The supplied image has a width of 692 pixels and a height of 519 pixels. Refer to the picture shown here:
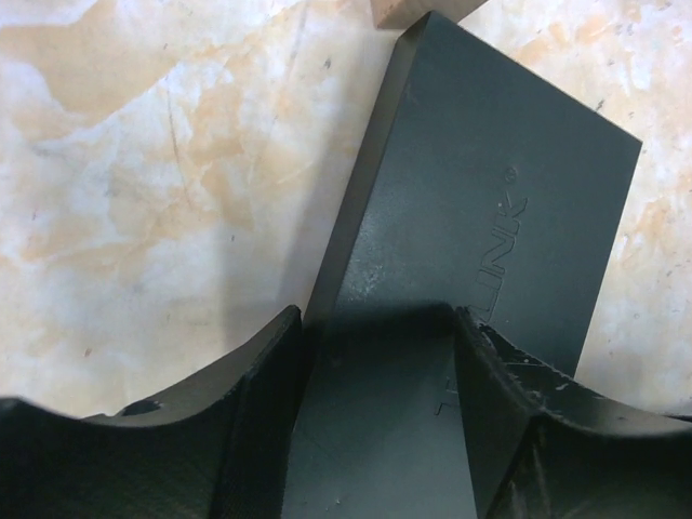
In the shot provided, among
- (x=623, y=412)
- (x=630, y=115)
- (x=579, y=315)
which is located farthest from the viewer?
(x=630, y=115)

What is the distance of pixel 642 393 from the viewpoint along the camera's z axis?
0.21 metres

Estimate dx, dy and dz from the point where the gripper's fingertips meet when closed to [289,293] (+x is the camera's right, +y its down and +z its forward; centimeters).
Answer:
(-3.0, -0.8, 0.8)

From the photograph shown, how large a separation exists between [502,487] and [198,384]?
63mm

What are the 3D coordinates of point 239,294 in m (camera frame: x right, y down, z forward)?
(-0.034, 0.011, 0.152)

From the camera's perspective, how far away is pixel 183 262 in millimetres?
146

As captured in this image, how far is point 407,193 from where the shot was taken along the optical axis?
0.14 m

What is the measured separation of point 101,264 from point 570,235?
0.488 feet

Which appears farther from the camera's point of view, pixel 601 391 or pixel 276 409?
pixel 601 391

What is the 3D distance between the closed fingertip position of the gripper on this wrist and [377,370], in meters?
0.02

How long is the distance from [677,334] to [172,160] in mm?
240

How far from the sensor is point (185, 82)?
14.3 cm

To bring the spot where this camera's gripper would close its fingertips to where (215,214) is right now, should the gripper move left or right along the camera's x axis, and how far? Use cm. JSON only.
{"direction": "left", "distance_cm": 5.1}

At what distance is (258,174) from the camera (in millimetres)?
151

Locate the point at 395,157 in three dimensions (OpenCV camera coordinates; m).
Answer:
(0.014, -0.030, 0.135)

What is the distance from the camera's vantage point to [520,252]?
150 mm

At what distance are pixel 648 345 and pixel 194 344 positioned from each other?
0.668 ft

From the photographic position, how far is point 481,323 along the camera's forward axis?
0.13 metres

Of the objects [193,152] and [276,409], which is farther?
[193,152]

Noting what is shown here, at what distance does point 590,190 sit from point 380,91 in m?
0.08

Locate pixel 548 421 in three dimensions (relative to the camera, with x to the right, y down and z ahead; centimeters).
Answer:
(3.0, 2.4, 6.6)

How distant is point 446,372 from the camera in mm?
144

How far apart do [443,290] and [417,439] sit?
4.7cm

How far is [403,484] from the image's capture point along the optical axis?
0.14m

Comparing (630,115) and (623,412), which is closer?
(623,412)

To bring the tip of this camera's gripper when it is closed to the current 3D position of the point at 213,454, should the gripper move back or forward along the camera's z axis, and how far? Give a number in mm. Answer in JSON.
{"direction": "back", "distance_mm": 79}

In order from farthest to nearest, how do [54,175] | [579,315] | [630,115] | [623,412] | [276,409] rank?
[630,115], [579,315], [54,175], [276,409], [623,412]
